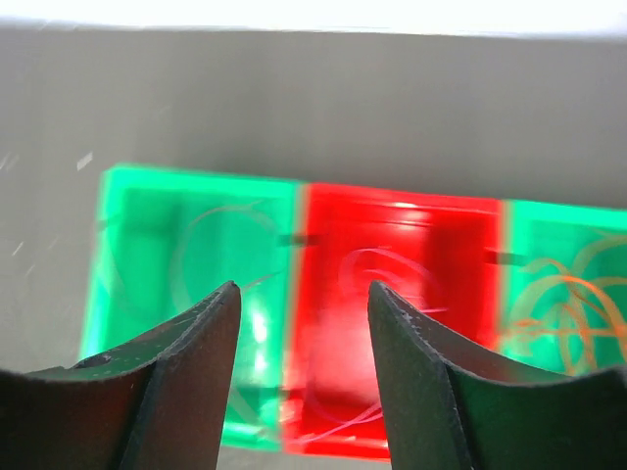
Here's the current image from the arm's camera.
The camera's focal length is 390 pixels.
[request] What distance separates the green bin at (118, 255) from the camera? I need it in inches. Format: JSON
[reply] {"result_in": 9.5}
[request] If I'm looking through this camera, how far away is the spot at pixel (45, 342)? I need it in inches. Format: JSON
[reply] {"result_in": 12.0}
[request] For this image, is the spot at pixel (300, 369) less than 4 inches away from the camera? Format: JSON
[reply] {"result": false}
